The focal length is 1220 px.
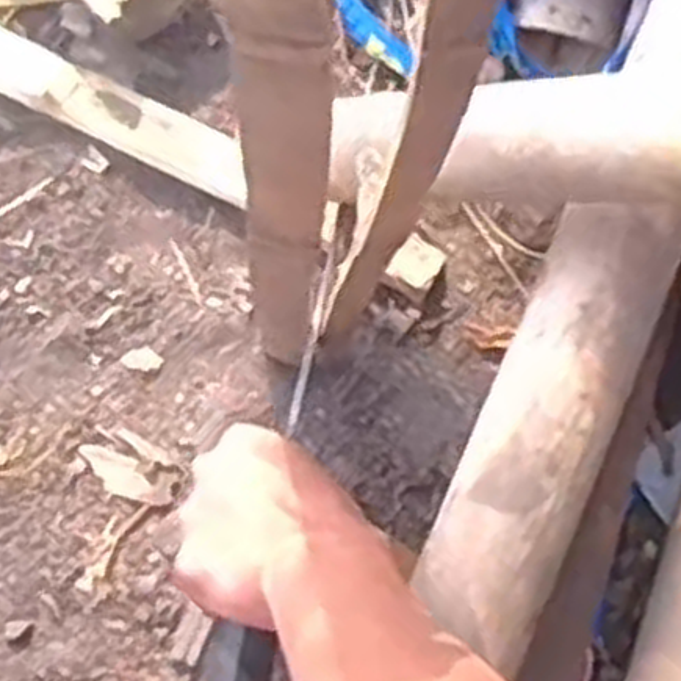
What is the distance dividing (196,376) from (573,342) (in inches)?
9.83

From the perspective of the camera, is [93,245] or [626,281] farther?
[93,245]

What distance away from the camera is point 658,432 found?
0.71 meters

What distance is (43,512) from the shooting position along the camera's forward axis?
2.243 ft

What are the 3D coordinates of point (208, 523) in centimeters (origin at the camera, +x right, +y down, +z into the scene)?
(-5.9, 8.1, 55.0)

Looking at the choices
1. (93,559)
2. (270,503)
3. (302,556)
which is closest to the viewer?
(302,556)

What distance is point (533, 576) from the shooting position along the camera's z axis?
0.54 m

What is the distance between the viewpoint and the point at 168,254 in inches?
29.03

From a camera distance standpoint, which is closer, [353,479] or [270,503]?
[270,503]

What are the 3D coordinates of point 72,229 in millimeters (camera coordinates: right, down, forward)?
(-163, -68, 737)

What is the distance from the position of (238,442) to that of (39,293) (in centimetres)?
22.0

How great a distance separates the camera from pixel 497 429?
560mm

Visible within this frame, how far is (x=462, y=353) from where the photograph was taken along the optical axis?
0.73m

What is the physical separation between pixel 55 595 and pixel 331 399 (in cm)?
19.0

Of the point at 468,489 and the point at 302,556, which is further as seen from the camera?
the point at 468,489

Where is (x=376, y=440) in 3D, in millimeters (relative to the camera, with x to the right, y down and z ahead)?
(20, 57, 713)

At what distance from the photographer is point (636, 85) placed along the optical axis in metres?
0.52

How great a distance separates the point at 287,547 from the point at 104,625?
0.21 metres

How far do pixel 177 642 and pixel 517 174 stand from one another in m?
0.32

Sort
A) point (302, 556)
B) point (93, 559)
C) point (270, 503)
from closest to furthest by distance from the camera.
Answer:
1. point (302, 556)
2. point (270, 503)
3. point (93, 559)

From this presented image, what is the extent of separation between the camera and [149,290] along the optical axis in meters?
0.73

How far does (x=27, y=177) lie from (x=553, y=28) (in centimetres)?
33.5

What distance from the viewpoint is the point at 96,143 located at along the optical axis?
2.422 feet
